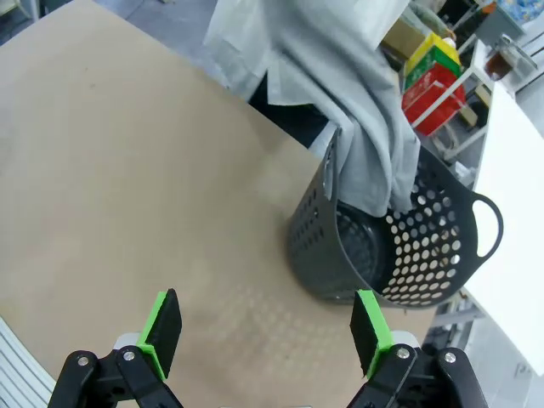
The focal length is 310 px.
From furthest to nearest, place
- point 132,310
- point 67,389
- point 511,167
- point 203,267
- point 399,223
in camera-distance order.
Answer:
point 511,167 > point 399,223 > point 203,267 > point 132,310 > point 67,389

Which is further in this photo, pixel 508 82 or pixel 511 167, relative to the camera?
pixel 508 82

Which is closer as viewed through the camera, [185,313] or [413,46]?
[185,313]

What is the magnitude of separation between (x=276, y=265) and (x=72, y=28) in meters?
0.729

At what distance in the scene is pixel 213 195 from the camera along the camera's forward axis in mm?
496

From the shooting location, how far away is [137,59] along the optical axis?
55.3 cm

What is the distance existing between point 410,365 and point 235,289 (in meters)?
0.389

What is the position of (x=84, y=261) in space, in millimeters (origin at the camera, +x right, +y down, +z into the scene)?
(-281, 73, 400)

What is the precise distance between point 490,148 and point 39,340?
1273mm

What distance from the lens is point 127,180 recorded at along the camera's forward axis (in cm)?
46.3

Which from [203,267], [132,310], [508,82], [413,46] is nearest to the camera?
[132,310]

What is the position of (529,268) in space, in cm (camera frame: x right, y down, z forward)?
(81.5, 17.5, 71.2)

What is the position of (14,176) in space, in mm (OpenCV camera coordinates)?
(-451, -63, 401)

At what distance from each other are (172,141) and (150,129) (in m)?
0.049

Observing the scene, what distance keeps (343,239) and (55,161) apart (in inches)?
20.78

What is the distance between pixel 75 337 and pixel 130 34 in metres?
0.633

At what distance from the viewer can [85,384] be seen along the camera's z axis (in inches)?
2.87

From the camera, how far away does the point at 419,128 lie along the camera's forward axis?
2.170 metres

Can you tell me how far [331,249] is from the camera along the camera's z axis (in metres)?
0.341

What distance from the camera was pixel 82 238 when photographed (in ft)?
1.345

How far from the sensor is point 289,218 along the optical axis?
52.1cm

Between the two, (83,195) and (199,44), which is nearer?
(83,195)

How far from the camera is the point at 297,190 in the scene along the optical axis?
0.544 meters
